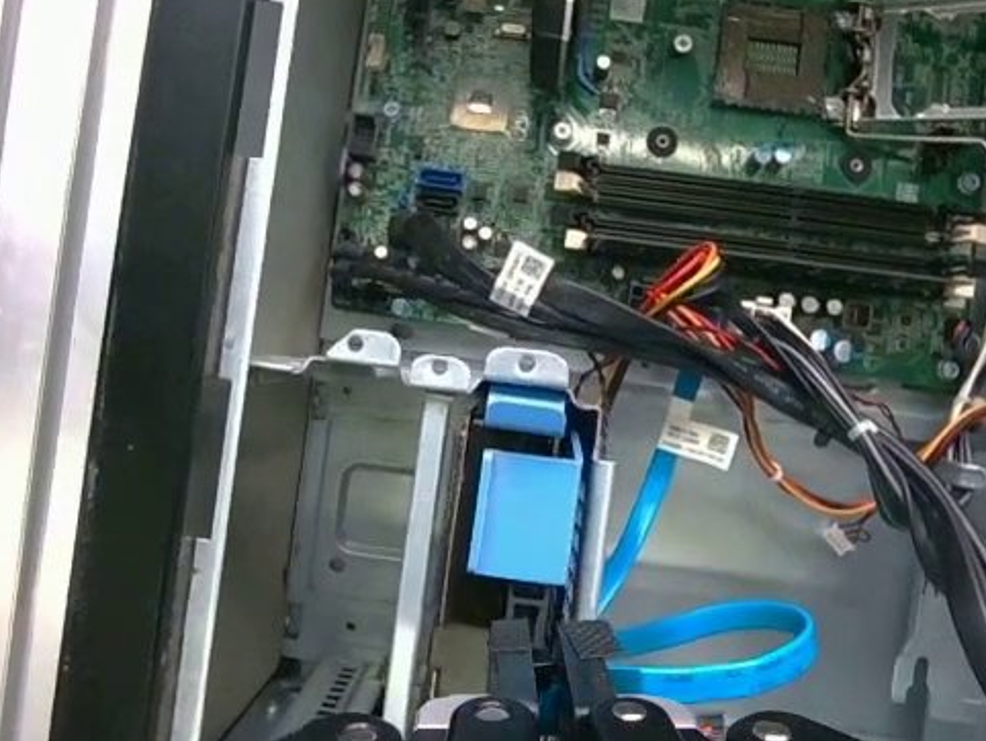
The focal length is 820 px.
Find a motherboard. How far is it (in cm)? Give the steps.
Position in the image: (643, 52)
Endpoints: (367, 29), (983, 121)
Apparent size = sqrt((983 - 367)^2 + (121 - 29)^2) = 623 px
Physical size ≈ 23.0 cm
Depth = focal length * physical size / apparent size = 820 * 23.0 / 623 = 30.3 cm
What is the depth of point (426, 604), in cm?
17.4
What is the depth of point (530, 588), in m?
0.173
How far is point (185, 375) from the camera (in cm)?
15.5
